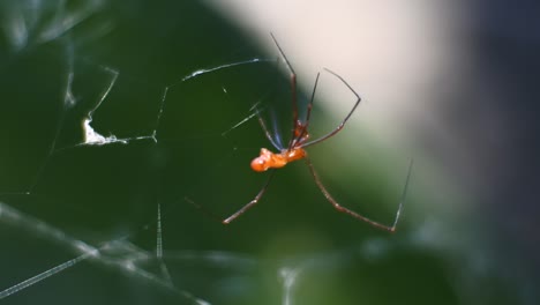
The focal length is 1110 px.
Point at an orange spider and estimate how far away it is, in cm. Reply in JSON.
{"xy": [301, 153], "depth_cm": 7.3}
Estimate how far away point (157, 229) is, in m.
0.072
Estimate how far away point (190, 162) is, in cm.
7.3
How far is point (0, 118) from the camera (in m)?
0.069
